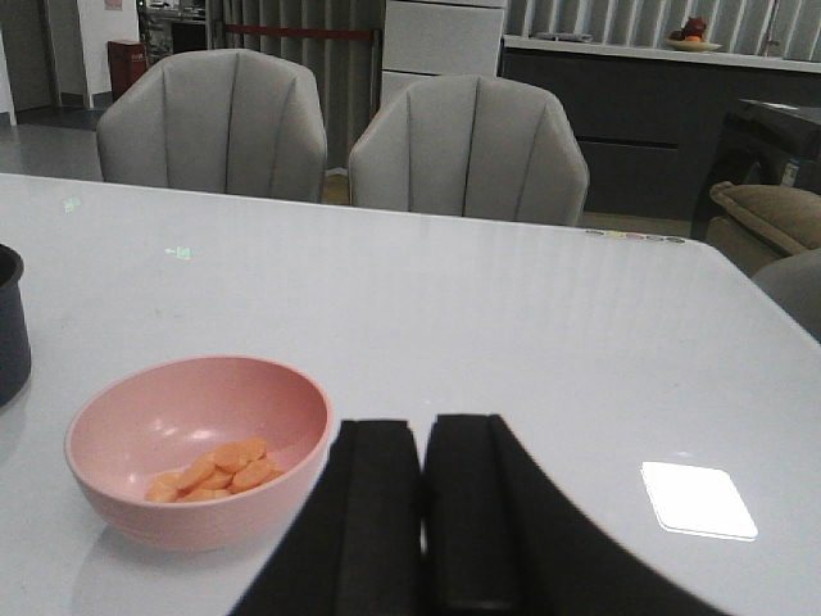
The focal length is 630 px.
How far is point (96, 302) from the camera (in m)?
0.583
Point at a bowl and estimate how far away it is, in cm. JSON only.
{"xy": [163, 416], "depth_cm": 37.6}
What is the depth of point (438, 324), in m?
0.597
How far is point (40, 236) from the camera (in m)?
0.727
